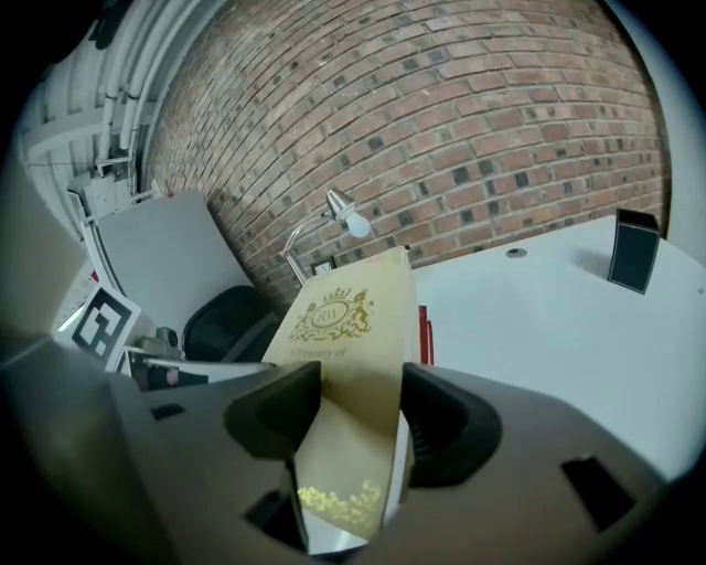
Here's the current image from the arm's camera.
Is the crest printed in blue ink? No, the crest is gold.
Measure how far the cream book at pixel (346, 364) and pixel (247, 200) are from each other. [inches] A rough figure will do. Roughly 31 inches
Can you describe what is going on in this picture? A gripper with dark fingertips is around a pale item with a gold crest printed on it, in front of a white tabletop. A lamp and a small dark box are nearby, with a wall behind them. On the left there are a grey panel, a black-and-white marker and some pipes.
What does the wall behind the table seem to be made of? Brick.
